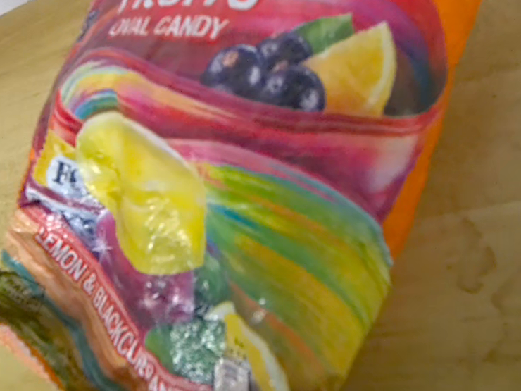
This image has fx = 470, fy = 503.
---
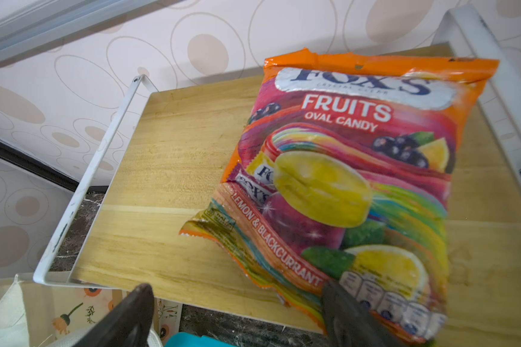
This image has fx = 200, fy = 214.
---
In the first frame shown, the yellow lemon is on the right.
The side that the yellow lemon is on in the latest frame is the right.
